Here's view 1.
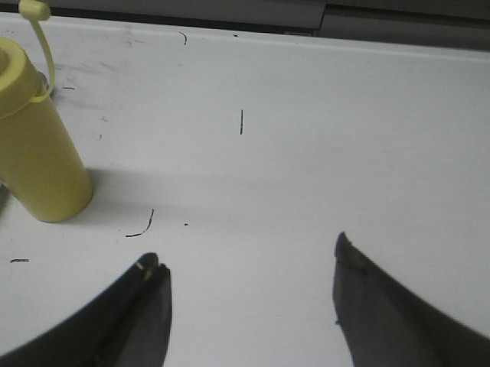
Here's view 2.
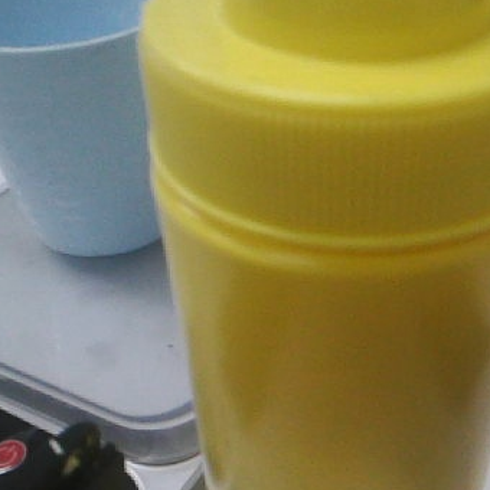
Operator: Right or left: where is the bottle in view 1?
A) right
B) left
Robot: B
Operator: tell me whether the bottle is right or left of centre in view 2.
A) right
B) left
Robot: A
